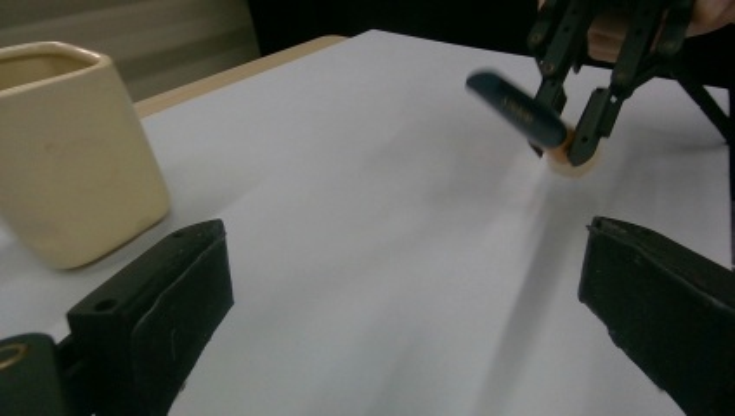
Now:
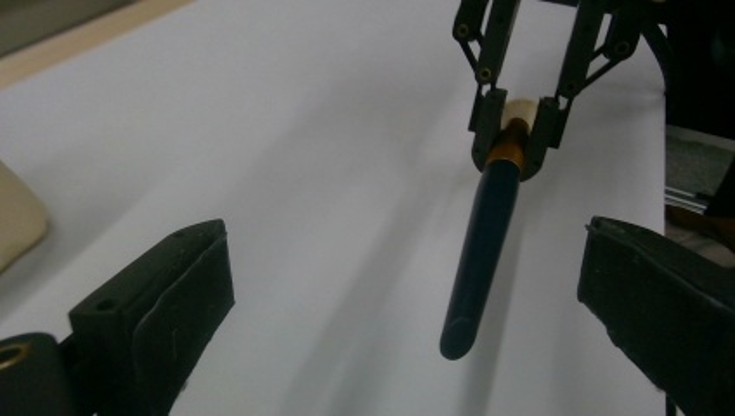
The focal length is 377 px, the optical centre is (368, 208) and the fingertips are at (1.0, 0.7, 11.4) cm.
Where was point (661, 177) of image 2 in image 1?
[727, 214]
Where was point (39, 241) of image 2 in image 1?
[161, 220]
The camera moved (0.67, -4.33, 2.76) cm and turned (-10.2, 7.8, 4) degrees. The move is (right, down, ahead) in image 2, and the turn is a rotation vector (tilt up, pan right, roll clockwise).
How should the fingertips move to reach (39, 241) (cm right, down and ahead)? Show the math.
Match in image 1: (161, 220)
Lens distortion: small
Without the rotation = (161, 220) rotated by (10.2, -7.8, -4) degrees = (86, 168)
Parallax in y = 168 − 241 = -73 px
Pixels from centre = 168 − 208 = -40 px
Depth = (focal length × move down − pixels from centre × move ahead) / parallax = (377 × (-4.33) − (-40) × 2.76) / (-73) = (-1632.41 − (-110.4)) / (-73) = -1522.01 / (-73) = 20.8 cm
Right of the camera ≈ -18.4 cm
Down from the camera ≈ 1.9 cm
Offset = (right, down, depth) − fingertips = (-18.4, 1.9, 20.8) − (1.0, 0.7, 11.4) = (-19.4, 1.2, 9.4) cm
If I closed now, would that point be between the fingertips? no
